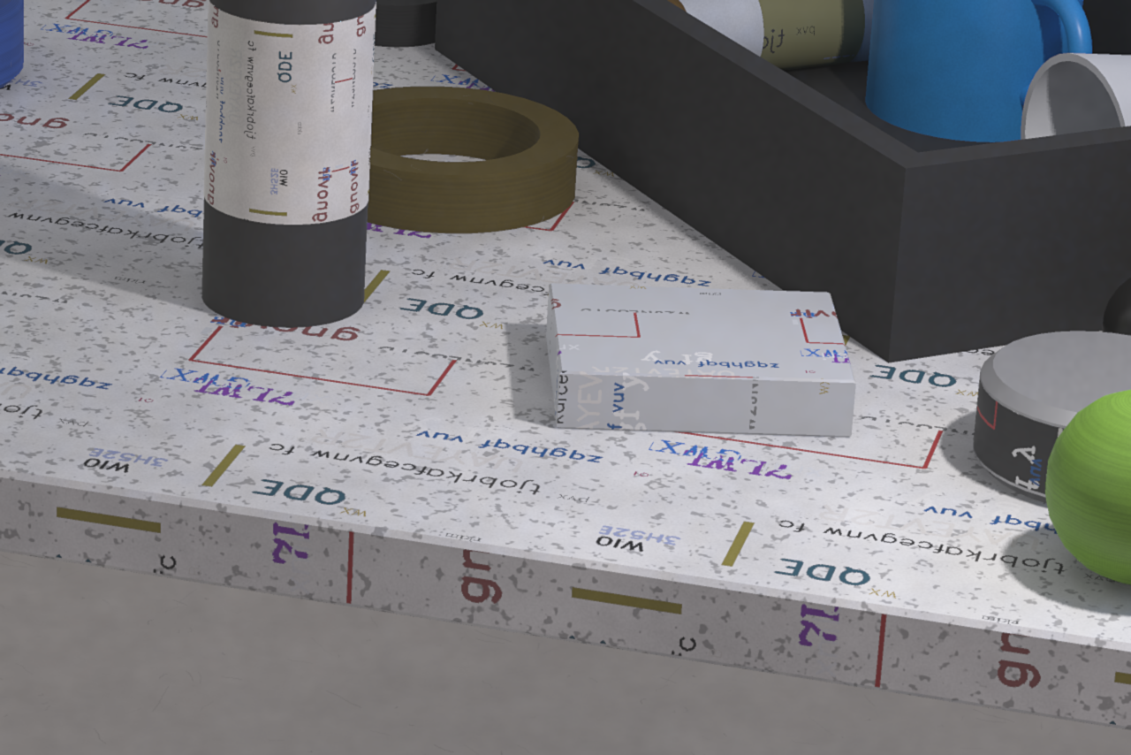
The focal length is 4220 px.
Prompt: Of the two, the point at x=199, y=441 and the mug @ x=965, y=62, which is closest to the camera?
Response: The point at x=199, y=441

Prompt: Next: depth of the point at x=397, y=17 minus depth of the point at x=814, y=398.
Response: 1.2ft

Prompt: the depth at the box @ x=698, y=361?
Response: 4.8ft

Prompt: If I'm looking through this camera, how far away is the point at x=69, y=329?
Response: 5.0ft

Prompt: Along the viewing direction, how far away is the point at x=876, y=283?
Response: 5.0ft

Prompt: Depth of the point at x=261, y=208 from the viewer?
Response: 5.0ft

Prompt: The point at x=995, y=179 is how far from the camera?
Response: 5.0ft

